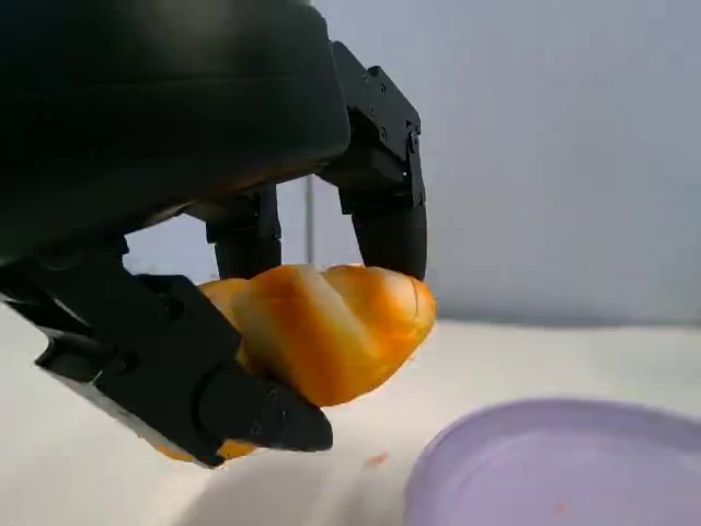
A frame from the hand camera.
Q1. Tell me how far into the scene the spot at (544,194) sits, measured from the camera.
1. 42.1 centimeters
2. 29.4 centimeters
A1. 1

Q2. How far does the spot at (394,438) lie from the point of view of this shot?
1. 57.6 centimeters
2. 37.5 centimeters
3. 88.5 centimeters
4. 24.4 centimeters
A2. 4

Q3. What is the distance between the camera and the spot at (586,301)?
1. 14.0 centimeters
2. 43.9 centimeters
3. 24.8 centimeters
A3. 2

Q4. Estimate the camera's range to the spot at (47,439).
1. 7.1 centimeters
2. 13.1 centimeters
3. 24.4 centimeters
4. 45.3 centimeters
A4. 3

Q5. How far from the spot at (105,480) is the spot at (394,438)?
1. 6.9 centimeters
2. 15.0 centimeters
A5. 2

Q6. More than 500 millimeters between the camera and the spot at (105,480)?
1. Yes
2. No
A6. 2

